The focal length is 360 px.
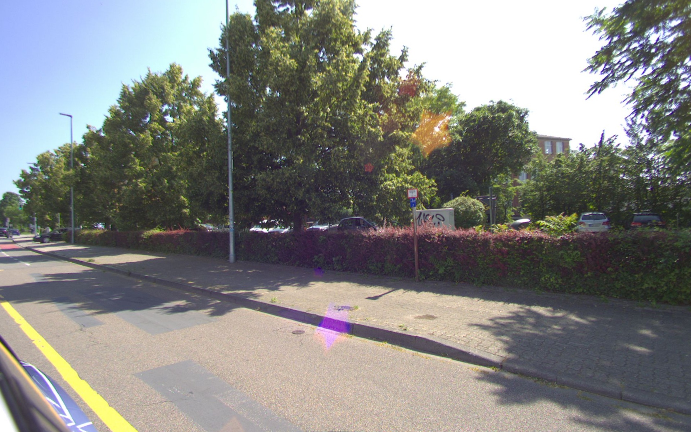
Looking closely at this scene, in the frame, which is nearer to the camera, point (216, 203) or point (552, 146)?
point (216, 203)

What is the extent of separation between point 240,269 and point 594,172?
2807cm

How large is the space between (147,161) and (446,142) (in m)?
16.9

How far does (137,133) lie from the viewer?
22.4 meters

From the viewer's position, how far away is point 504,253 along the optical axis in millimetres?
6809

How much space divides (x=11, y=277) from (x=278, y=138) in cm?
968

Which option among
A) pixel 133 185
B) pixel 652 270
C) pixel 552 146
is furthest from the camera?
pixel 552 146

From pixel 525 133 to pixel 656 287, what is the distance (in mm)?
17760

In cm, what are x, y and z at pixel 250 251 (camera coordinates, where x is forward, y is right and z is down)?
(1210, -303, 121)

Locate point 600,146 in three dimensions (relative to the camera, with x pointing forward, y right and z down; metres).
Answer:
(26.21, 18.99, -4.82)

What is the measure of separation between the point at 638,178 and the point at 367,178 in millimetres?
22195

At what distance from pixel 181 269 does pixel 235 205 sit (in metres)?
2.91

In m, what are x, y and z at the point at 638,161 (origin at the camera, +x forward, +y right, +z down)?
(23.95, 19.94, -3.43)

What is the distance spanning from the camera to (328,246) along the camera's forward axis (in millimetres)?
9737

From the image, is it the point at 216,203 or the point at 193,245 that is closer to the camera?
the point at 216,203

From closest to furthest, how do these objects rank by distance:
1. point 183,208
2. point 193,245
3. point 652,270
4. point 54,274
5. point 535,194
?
point 652,270 → point 54,274 → point 193,245 → point 183,208 → point 535,194

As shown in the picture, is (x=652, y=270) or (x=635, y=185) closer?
(x=652, y=270)

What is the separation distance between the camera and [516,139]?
20.0 metres

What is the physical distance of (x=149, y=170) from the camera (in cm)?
2085

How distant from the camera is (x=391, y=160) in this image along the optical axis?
1282 centimetres

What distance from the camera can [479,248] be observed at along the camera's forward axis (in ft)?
23.5

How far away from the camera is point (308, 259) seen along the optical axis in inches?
405

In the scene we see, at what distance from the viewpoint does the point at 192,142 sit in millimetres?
14581
